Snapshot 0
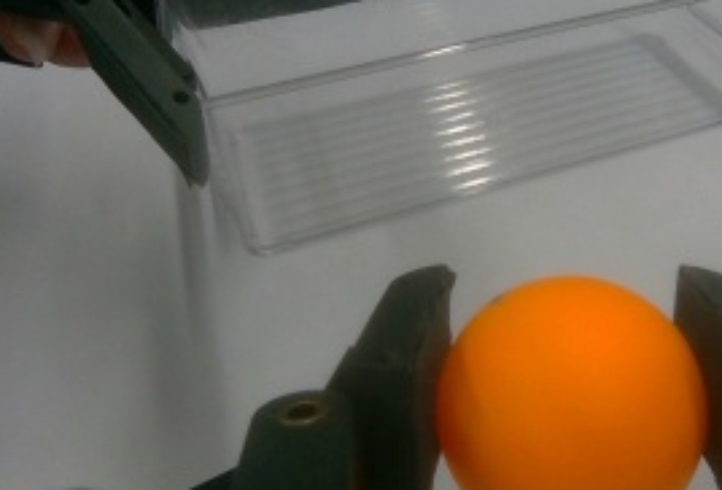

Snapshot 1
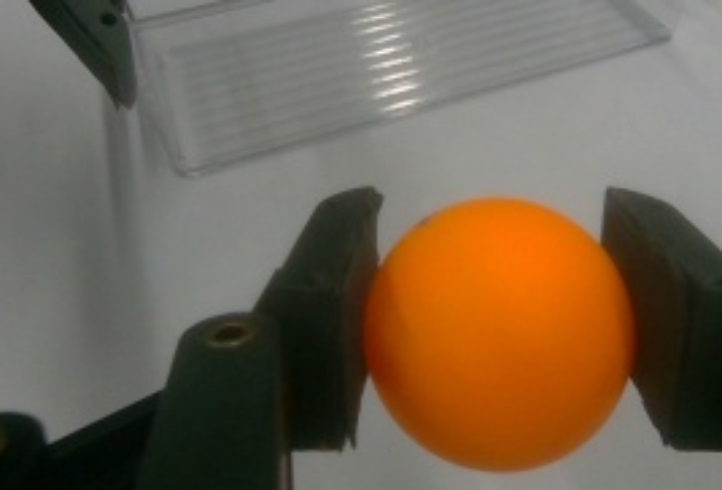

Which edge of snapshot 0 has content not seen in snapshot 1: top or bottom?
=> Top
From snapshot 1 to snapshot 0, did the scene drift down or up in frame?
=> Down
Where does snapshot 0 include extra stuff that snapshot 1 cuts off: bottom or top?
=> Top
